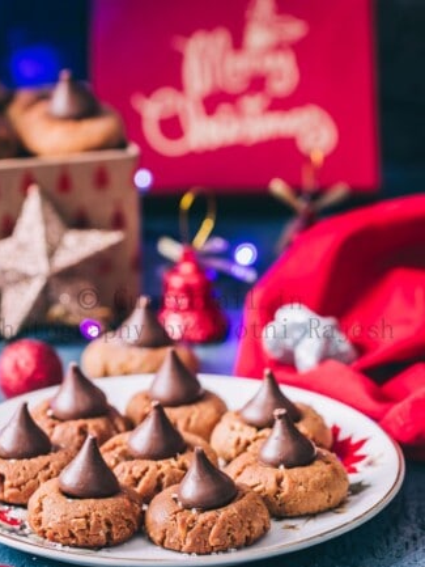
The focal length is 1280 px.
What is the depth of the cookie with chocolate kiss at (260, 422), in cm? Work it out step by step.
Edge pixels: (284, 393), (219, 461)
Actual size: about 3.9 cm
Size in the image = sqrt((284 - 219)^2 + (461 - 393)^2) = 94 px
Depth = focal length * actual size / size in the image = 1280 * 3.9 / 94 = 53.1 cm
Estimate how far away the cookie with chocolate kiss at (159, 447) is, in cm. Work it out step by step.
Edge pixels: (123, 486), (191, 434)
Actual size: about 3.4 cm
Size in the image = sqrt((191 - 123)^2 + (486 - 434)^2) = 86 px
Depth = focal length * actual size / size in the image = 1280 * 3.4 / 86 = 50.6 cm
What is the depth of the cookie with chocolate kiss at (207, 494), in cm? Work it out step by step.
Edge pixels: (170, 486), (242, 548)
Actual size: about 3.4 cm
Size in the image = sqrt((242 - 170)^2 + (548 - 486)^2) = 95 px
Depth = focal length * actual size / size in the image = 1280 * 3.4 / 95 = 45.8 cm
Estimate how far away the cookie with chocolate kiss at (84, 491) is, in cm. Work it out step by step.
Edge pixels: (103, 457), (32, 531)
Actual size: about 3.8 cm
Size in the image = sqrt((103 - 32)^2 + (531 - 457)^2) = 103 px
Depth = focal length * actual size / size in the image = 1280 * 3.8 / 103 = 47.2 cm
